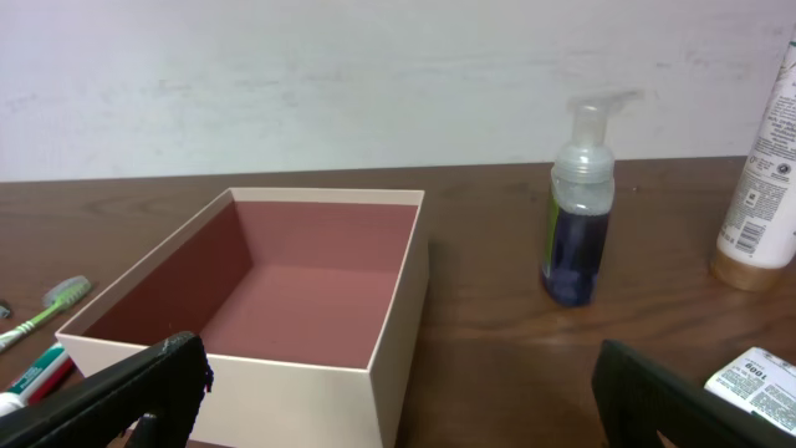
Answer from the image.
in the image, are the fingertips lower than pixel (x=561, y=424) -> No
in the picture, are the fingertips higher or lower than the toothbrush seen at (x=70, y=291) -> Lower
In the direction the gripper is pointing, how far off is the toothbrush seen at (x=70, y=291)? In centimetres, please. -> 25.0 cm
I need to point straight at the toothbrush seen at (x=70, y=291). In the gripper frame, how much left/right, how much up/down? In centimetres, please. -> Left by 31.6 cm, down by 15.1 cm
